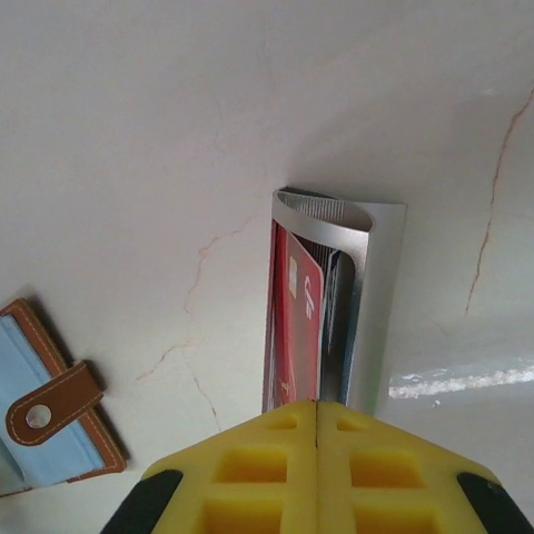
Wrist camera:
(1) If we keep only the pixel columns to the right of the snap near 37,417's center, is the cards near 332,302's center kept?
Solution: yes
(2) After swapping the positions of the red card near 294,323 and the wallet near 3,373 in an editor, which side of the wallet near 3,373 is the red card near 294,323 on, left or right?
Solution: left
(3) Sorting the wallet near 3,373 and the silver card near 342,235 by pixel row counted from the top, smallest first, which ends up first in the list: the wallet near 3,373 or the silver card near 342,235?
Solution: the silver card
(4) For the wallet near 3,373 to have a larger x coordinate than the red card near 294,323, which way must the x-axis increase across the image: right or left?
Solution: left
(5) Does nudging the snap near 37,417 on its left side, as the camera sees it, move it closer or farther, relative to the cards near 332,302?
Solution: closer
